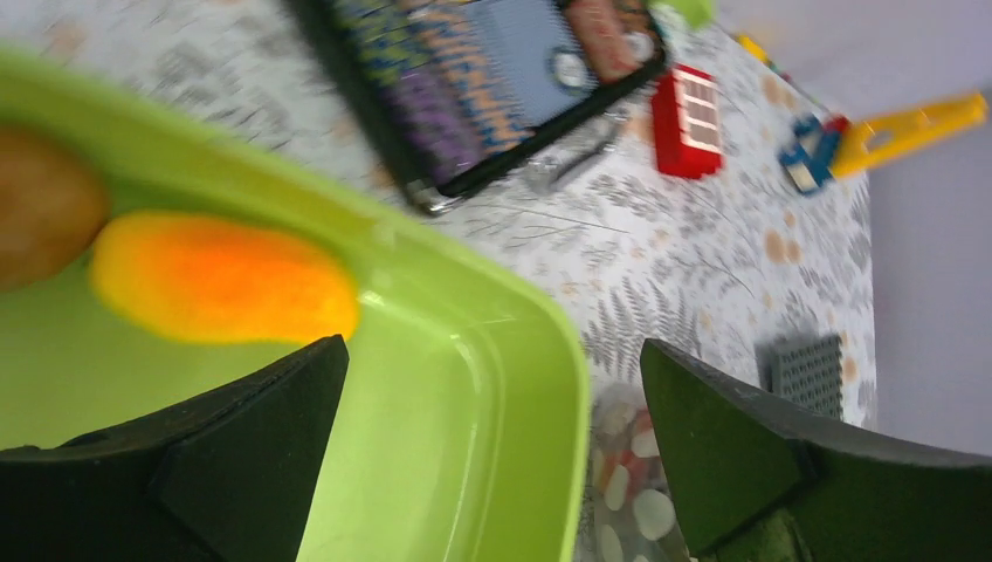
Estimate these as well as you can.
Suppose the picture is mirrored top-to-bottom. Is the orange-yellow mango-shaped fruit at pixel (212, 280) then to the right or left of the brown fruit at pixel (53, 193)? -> Right.
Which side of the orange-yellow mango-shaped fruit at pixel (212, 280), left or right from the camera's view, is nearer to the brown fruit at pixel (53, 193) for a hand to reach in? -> Left.
